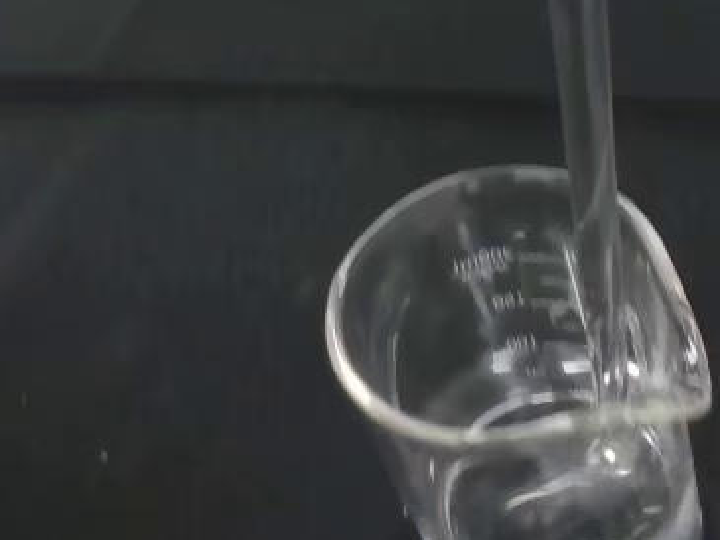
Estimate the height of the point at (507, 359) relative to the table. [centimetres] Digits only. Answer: 4.2
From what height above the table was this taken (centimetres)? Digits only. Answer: 28.1
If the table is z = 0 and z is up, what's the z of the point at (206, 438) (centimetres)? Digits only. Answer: 0.0
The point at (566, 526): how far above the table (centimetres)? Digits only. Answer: 3.4
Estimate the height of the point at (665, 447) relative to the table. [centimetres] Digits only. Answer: 4.8
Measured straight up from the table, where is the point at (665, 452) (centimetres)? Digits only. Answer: 4.6
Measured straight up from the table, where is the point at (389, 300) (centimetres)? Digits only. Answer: 8.2
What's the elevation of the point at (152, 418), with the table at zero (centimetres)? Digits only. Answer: 0.0
